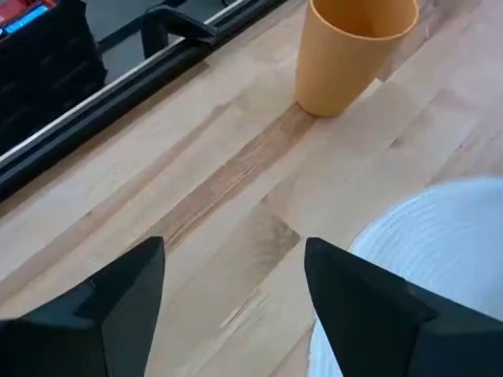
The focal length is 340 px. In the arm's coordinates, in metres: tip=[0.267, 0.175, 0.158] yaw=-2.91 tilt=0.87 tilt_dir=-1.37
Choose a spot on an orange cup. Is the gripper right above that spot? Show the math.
Orange cup: pixel (352, 52)
Going straight down, the gripper lands at: (212, 324)
Offset right in the image ≈ 0.108 m
Offset up in the image ≈ 0.188 m
Image right, in the arm's axes = (cos(yaw), sin(yaw)) = (cos(-2.91), sin(-2.91)) = (-0.973, -0.230)
Image up, in the arm's axes = (-sin(yaw), cos(yaw)) = (0.230, -0.973)
Move = offset right × image right + offset up × image up = 0.108 × (-0.973, -0.230) + 0.188 × (0.230, -0.973) = (-0.062, -0.208) m
New position = tip + move = (0.267, 0.175) + (-0.062, -0.208) = (0.205, -0.033) m
Distance to move = √((-0.062)² + (-0.208)²) = 0.217 m
Lined up (within 0.02 m)? 0.217 ≥ 0.02, so no
